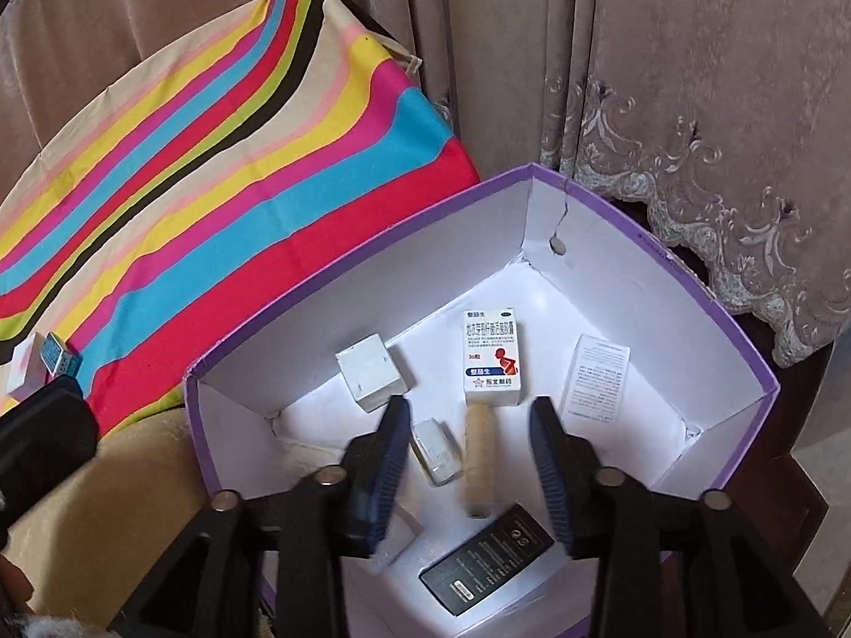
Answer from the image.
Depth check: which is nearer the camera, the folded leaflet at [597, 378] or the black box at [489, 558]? the black box
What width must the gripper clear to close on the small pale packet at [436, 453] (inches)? 1.2 inches
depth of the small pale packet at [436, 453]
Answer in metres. 0.250 metres
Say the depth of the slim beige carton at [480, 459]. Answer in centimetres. 25.1 centimetres
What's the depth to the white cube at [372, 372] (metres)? 0.272 metres
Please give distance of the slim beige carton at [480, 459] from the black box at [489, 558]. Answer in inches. 3.0 inches
